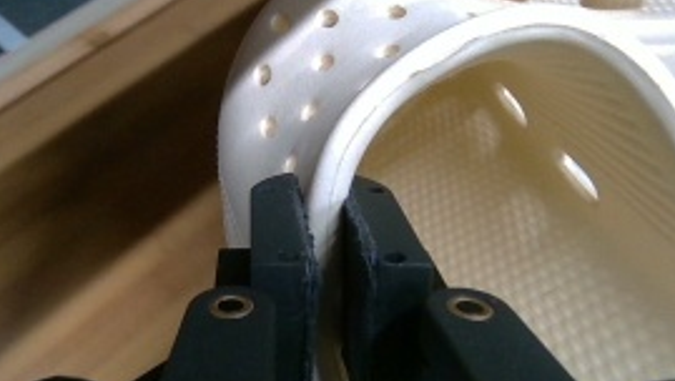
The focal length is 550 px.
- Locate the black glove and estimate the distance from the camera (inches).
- No black glove in view, so I can't say.
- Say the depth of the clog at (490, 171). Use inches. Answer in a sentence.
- The distance between the lens and the clog at (490, 171) is 7.3 inches.
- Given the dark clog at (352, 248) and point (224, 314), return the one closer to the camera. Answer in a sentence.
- There isn't a dark clog in this view.
